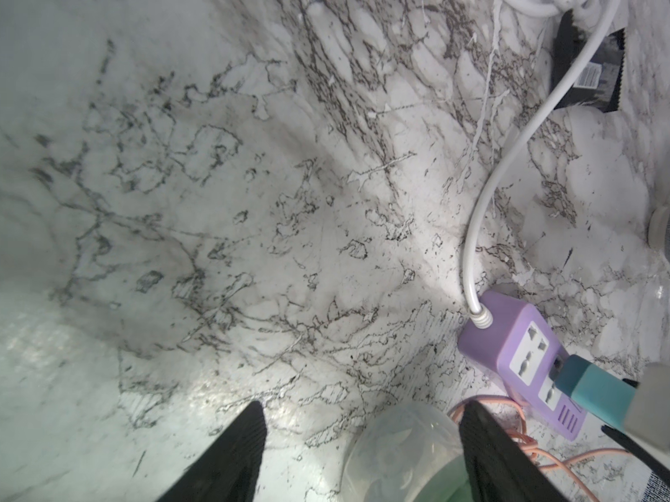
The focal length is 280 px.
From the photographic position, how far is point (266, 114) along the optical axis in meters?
0.12

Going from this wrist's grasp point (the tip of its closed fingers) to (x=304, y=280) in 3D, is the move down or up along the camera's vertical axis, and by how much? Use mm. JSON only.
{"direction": "up", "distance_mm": 38}

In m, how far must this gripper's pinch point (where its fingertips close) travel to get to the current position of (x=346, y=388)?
0.06

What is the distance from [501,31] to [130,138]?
0.20m

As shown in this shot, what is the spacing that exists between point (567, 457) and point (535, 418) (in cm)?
10.6

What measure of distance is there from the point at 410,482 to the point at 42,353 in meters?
0.15

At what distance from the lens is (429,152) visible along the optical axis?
155 mm

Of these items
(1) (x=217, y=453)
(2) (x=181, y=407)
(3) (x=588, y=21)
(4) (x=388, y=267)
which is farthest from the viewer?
(3) (x=588, y=21)

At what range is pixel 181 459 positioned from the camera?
0.12m

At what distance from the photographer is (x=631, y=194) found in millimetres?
269

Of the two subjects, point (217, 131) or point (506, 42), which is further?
point (506, 42)

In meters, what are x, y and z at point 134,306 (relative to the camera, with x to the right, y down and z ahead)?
(-0.073, 0.019, 0.109)

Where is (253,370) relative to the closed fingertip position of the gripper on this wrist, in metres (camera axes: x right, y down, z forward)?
(-0.044, -0.001, 0.036)

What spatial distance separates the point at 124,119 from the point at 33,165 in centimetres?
2.8

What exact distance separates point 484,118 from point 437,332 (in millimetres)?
130

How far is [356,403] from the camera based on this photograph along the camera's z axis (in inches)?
6.17

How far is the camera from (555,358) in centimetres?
18.7

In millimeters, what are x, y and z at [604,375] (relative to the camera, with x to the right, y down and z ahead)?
(169, 73, 160)

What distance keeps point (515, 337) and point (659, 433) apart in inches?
2.87

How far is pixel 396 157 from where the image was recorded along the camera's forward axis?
147 mm

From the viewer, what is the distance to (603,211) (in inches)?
9.75

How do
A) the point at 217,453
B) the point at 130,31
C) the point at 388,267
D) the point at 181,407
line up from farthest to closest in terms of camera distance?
the point at 388,267 > the point at 181,407 > the point at 130,31 > the point at 217,453

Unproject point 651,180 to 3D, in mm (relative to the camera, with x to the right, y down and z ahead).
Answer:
(357, -75, 286)

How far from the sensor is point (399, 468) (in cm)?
13.2

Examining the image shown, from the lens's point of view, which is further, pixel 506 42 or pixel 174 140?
pixel 506 42

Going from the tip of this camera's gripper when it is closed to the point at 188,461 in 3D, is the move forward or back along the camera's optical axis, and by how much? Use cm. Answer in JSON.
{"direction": "back", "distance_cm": 2.4}

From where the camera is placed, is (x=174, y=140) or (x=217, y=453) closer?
(x=217, y=453)
